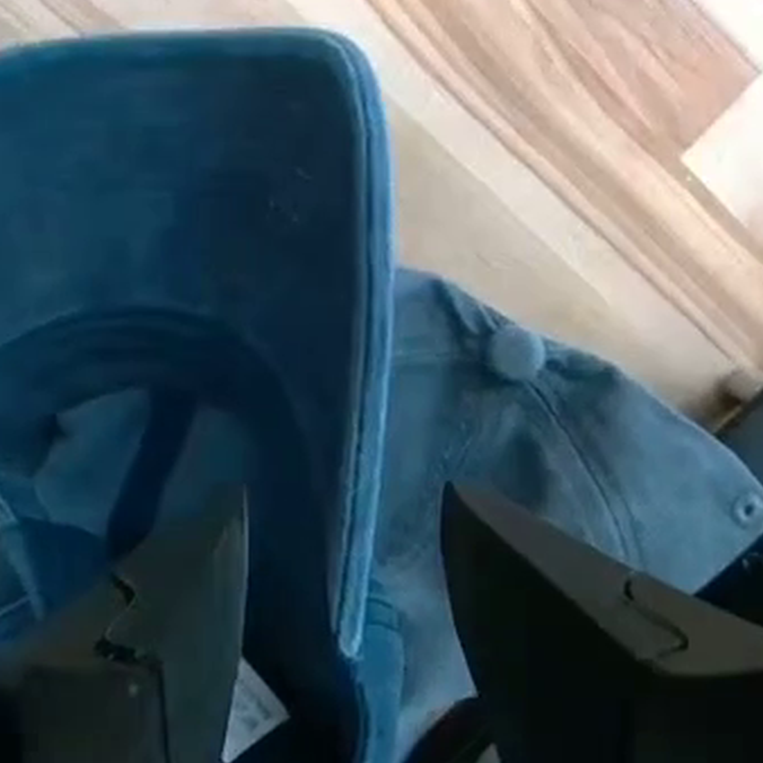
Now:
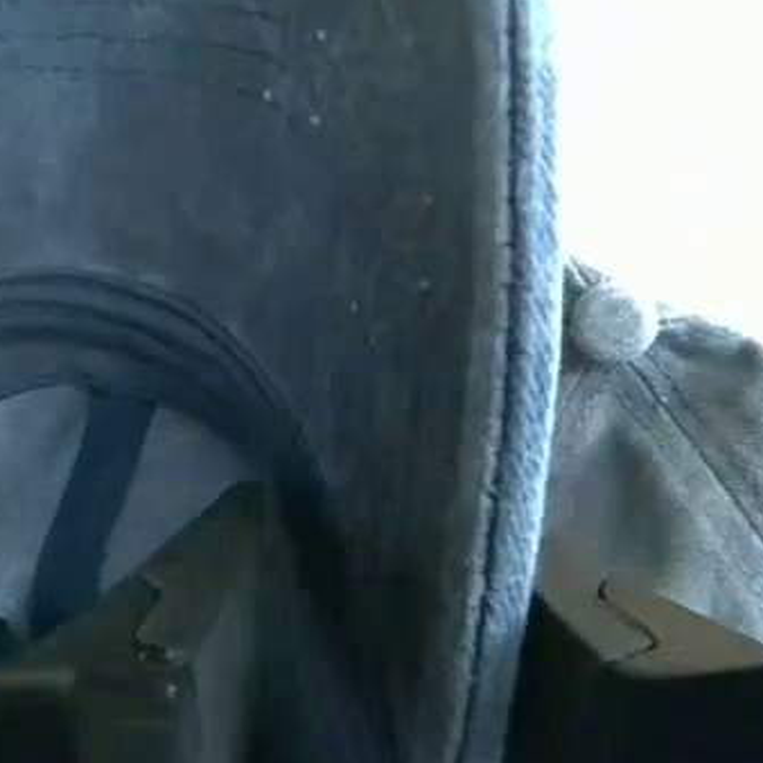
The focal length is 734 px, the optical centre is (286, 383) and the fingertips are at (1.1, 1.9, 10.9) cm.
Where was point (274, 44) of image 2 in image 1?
[276, 173]
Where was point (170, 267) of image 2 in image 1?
[214, 304]
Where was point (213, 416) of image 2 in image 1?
[236, 407]
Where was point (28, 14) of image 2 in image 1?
[133, 155]
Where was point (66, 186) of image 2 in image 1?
[153, 256]
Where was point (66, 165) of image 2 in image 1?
[153, 245]
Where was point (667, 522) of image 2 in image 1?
[544, 481]
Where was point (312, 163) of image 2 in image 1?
[294, 244]
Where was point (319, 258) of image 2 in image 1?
[294, 301]
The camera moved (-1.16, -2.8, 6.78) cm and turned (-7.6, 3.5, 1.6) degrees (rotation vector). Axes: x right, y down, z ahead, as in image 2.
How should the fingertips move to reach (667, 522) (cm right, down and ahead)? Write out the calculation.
Match in image 1: (544, 481)
Lens distortion: small
Without the rotation = (544, 481) rotated by (7.6, -3.5, -1.6) degrees = (494, 376)
Parallax in x = 494 - 667 = -173 px
Pixels from centre = 494 - 286 = 208 px
Depth = (focal length · move right - pixels from centre · move ahead) / parallax = (734 · (-1.16) - 208 · 6.78) / (-173) = (-851.44 - 1410.24) / (-173) = -2261.68 / (-173) = 13.1 cm
Right of the camera = (x - centre x) · depth / focal length = (667 - 286) · 13.1 / 734 = 6.8 cm
Down from the camera = (y - centre y) · depth / focal length = (522 - 383) · 13.1 / 734 = 2.5 cm
Offset = (right, down, depth) - fingertips = (6.8, 2.5, 13.1) - (1.1, 1.9, 10.9) = (5.7, 0.6, 2.2) cm
If I closed now, would that point be between the fingertips? no
